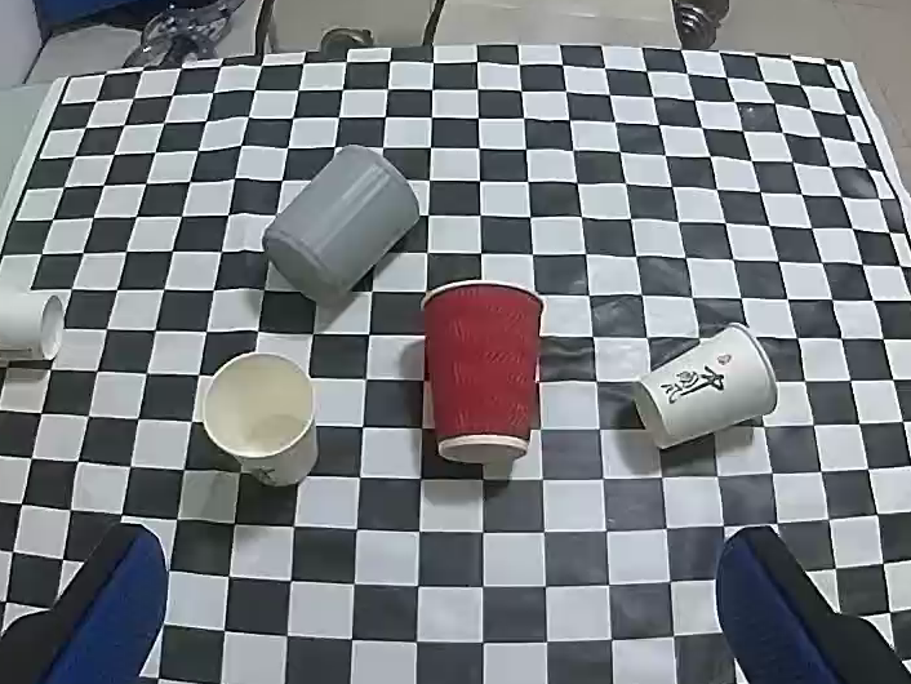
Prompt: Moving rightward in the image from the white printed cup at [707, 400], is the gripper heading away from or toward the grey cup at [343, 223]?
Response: Away from

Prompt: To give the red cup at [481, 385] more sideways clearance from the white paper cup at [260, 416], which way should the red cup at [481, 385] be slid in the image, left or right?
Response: Right

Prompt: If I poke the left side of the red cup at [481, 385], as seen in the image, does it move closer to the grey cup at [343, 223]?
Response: No

